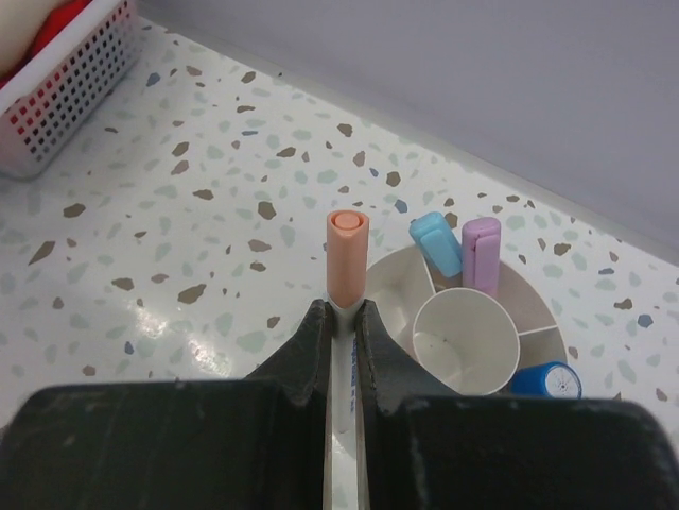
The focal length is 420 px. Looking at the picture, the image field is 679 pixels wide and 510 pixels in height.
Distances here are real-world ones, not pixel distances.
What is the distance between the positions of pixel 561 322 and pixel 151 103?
1.514 ft

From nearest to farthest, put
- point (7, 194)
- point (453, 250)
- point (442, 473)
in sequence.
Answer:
point (442, 473) → point (453, 250) → point (7, 194)

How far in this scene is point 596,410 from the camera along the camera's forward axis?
3.3cm

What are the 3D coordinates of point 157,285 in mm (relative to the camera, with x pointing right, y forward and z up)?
(-162, 354, -20)

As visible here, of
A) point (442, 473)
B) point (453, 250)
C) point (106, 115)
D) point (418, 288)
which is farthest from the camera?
point (106, 115)

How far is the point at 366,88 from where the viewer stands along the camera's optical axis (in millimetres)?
455

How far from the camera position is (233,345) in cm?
33.8

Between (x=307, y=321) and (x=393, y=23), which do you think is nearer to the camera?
(x=307, y=321)

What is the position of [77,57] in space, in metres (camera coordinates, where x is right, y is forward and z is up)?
(-0.233, 0.357, 0.176)

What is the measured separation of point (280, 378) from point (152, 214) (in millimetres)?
350

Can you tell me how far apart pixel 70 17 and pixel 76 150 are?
0.395 feet

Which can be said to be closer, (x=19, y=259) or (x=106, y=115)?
(x=19, y=259)

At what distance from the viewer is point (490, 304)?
9.53 inches

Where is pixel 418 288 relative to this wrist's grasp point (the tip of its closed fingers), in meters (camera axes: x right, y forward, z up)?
(0.049, 0.135, 0.000)

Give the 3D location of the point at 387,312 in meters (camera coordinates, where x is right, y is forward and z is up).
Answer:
(0.030, 0.320, -0.039)

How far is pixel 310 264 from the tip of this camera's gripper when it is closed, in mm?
228

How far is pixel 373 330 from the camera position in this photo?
0.114 m

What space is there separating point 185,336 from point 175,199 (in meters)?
0.134

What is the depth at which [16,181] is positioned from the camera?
1.264ft

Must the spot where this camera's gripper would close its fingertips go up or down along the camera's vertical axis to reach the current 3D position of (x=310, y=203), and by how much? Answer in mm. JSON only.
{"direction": "up", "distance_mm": 73}

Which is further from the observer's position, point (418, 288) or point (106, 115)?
point (106, 115)

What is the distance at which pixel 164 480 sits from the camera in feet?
0.099

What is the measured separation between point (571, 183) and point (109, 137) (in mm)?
473

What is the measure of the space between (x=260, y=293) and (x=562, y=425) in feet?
1.115

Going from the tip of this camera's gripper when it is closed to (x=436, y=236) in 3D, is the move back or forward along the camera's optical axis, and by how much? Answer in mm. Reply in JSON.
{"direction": "forward", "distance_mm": 107}

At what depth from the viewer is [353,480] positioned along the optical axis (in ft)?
0.999

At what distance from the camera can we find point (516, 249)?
0.399 m
